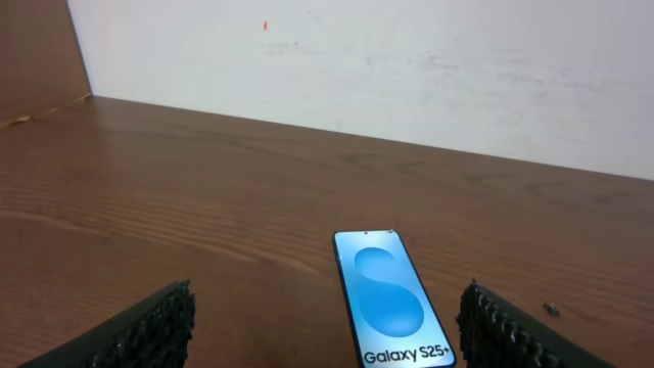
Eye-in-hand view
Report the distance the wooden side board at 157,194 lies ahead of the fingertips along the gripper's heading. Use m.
0.285 m.

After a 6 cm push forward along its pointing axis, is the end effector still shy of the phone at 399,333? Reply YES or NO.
YES.

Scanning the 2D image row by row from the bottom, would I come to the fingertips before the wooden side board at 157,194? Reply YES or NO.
YES.

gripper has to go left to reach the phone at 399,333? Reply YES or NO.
NO.

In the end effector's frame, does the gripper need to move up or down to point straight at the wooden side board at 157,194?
Down.

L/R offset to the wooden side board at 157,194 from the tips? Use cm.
Left 20.9 cm.

